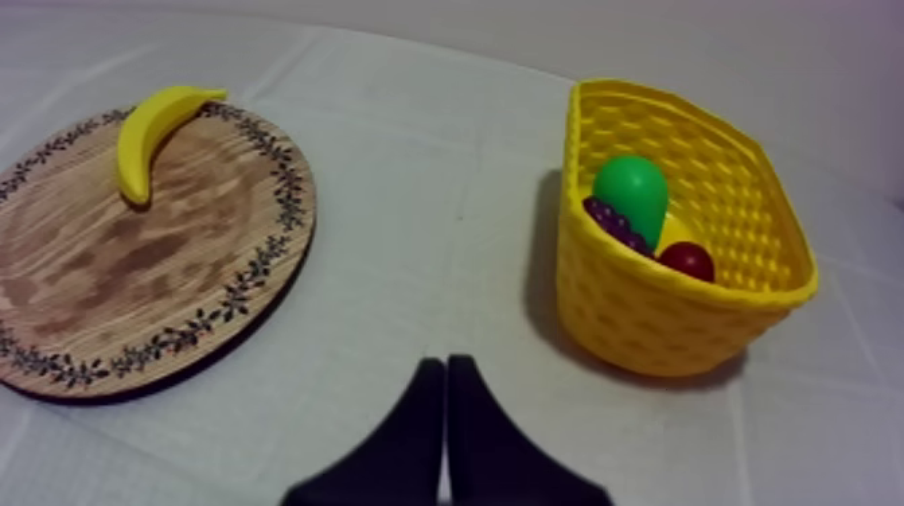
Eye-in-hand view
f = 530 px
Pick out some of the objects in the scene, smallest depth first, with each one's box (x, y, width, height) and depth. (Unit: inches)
yellow basket: [557, 81, 261, 296]; 10.9 in
round wooden board: [0, 102, 316, 298]; 11.1 in
purple grape bunch: [582, 196, 70, 61]; 13.2 in
yellow banana: [117, 86, 110, 119]; 13.7 in
red toy fruit: [658, 242, 58, 41]; 14.3 in
green toy fruit: [593, 155, 76, 95]; 15.3 in

